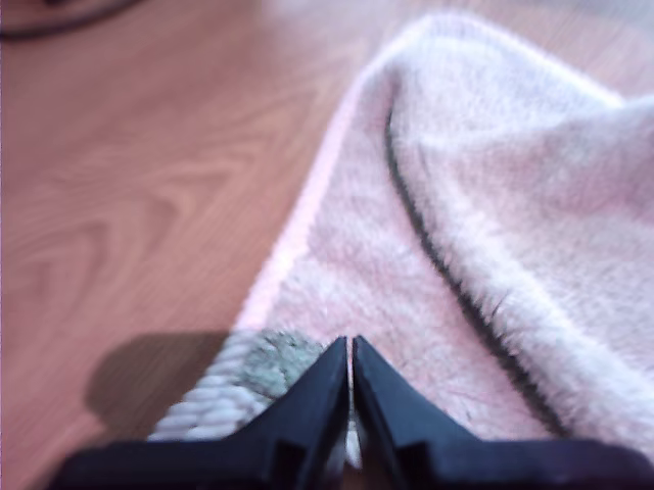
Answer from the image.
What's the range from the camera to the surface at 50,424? 16.2 cm.
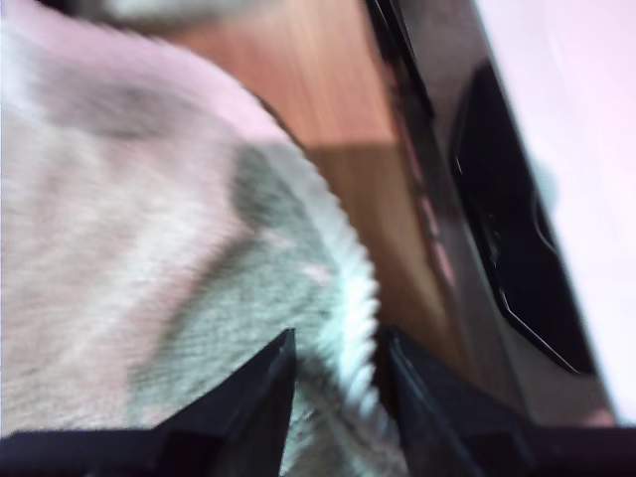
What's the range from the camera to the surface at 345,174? 14.3 cm.
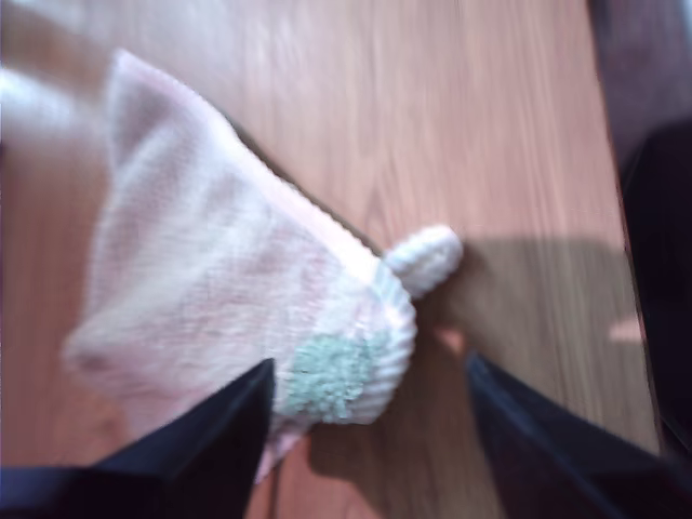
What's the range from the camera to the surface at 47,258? 34.1 cm.
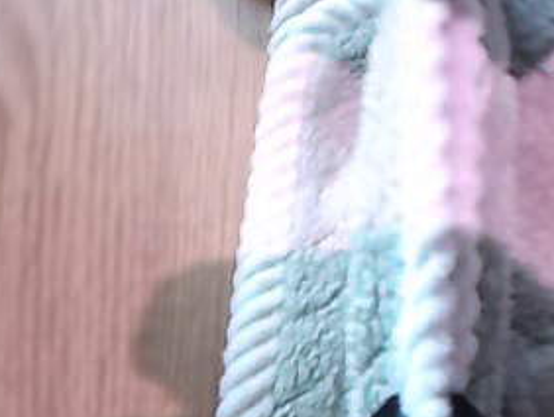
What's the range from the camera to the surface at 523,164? 17.1 cm.
